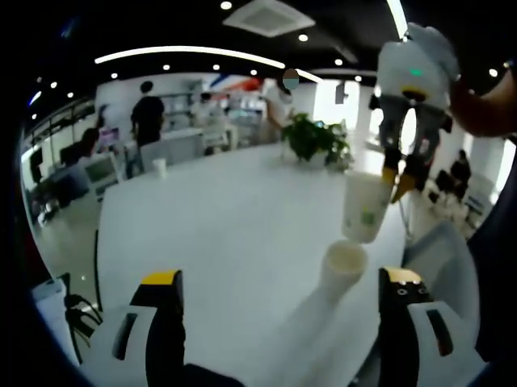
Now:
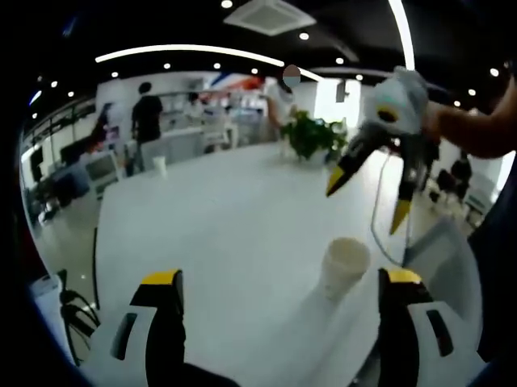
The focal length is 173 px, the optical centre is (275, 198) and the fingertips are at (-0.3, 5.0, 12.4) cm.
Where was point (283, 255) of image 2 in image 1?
[283, 258]
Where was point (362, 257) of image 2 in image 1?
[359, 260]
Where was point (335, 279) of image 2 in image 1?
[333, 282]
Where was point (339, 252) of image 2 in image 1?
[337, 256]
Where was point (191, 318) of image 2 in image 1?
[191, 319]
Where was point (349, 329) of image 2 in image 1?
[347, 329]
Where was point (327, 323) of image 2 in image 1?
[325, 324]
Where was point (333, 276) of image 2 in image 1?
[331, 279]
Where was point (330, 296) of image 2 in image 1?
[329, 298]
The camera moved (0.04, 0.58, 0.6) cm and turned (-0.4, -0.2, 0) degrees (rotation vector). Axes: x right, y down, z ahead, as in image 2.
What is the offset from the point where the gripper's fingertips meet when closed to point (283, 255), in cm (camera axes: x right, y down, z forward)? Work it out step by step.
Match in image 1: (283, 258)
Lens distortion: small
Without the rotation = (283, 258) rotated by (0.4, 0.2, 0) degrees = (284, 257)
Shift in y = 257 - 255 = 2 px, too small to triangulate
Depth: about 37.0 cm
Right of the camera: about 1.8 cm
Down from the camera: about 12.6 cm
From the fingertips = (right, down, depth) - fingertips = (1.8, 12.6, 37.0) - (-0.3, 5.0, 12.4) = (2.1, 7.6, 24.6) cm
Would the fingertips close on that exact spot? no
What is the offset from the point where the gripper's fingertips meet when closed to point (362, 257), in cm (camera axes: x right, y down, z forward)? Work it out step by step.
Match in image 1: (359, 260)
Lens distortion: too large to triangulate
Depth: about 22.9 cm
Right of the camera: about 13.2 cm
Down from the camera: about 9.0 cm
From the fingertips = (right, down, depth) - fingertips = (13.2, 9.0, 22.9) - (-0.3, 5.0, 12.4) = (13.5, 4.0, 10.5) cm
Would the fingertips close on that exact spot? no
